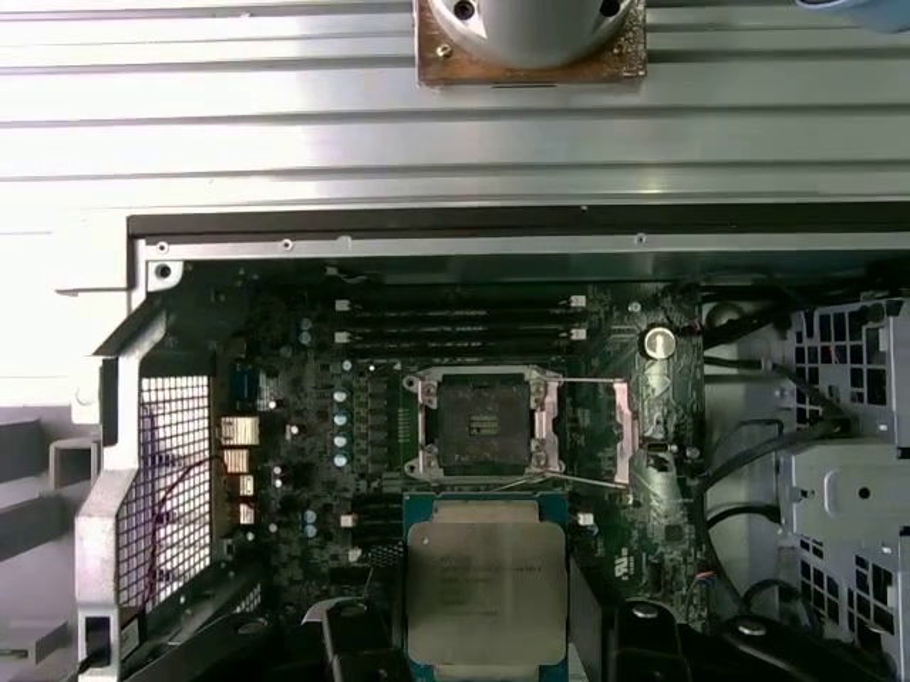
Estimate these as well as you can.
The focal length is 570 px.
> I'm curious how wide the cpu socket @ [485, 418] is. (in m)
0.086 metres
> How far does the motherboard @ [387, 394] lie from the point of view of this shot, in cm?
36.6 centimetres
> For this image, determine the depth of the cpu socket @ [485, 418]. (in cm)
36.3 centimetres
